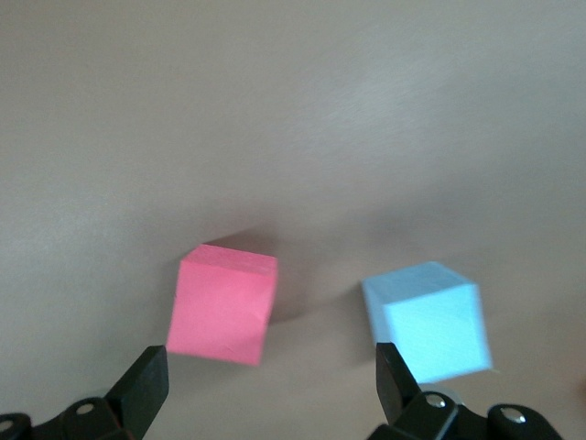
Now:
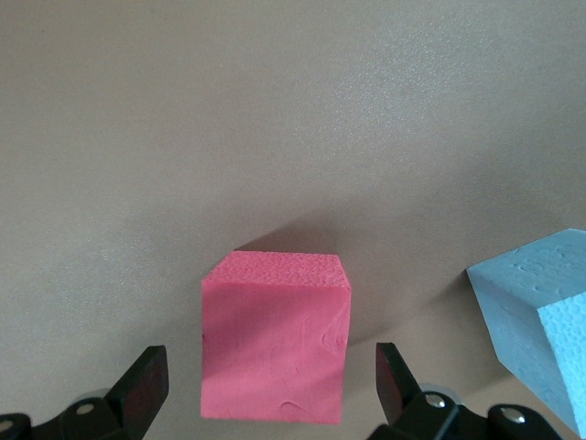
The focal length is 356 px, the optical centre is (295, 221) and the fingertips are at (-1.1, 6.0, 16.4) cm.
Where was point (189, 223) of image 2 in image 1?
[173, 219]
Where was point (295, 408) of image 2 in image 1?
[229, 351]
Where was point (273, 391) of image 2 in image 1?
[216, 339]
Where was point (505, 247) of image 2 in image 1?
[388, 268]
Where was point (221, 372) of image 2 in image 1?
[184, 323]
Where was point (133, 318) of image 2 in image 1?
[118, 283]
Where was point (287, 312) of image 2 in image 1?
[233, 289]
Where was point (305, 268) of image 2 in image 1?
[251, 262]
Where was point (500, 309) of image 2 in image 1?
[375, 307]
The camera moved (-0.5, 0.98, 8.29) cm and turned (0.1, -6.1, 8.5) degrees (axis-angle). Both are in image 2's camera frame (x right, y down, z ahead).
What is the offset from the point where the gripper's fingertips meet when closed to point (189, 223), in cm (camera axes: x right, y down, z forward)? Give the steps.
In image 1: (173, 219)
Lens distortion: small
Corrected for the turn = (173, 219) rotated by (-0.1, 6.1, -8.5) degrees = (215, 234)
Parallax in x = 215 - 189 = 26 px
Pixels from centre = 215 - 295 = -80 px
Depth = (focal length * move right - pixels from centre * move ahead) / parallax = (356 * (-0.5) - (-80) * 8.29) / 26 = (-178 - (-663.2)) / 26 = 485.2 / 26 = 18.7 cm
Right of the camera = (x - centre x) * depth / focal length = (189 - 295) * 18.7 / 356 = -5.6 cm
Down from the camera = (y - centre y) * depth / focal length = (223 - 221) * 18.7 / 356 = 0.1 cm
Offset = (right, down, depth) - fingertips = (-5.6, 0.1, 18.7) - (-1.1, 6.0, 16.4) = (-4.5, -5.9, 2.3) cm
Between the fingers? no
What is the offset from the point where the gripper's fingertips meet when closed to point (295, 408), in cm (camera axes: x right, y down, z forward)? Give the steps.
In image 1: (229, 351)
Lens distortion: small
Corrected for the turn = (229, 351) rotated by (-0.1, 6.1, -8.5) degrees = (287, 356)
Parallax in y = 356 - 408 = -52 px
Pixels from centre = 356 - 221 = 135 px
Depth = (focal length * move down - pixels from centre * move ahead) / parallax = (356 * 0.98 - 135 * 8.29) / (-52) = (348.88 - 1119.15) / (-52) = -770.27 / (-52) = 14.8 cm
Right of the camera = (x - centre x) * depth / focal length = (295 - 295) * 14.8 / 356 = 0.0 cm
Down from the camera = (y - centre y) * depth / focal length = (408 - 221) * 14.8 / 356 = 7.8 cm
Offset = (right, down, depth) - fingertips = (0.0, 7.8, 14.8) - (-1.1, 6.0, 16.4) = (1.1, 1.8, -1.6) cm
Between the fingers? maybe
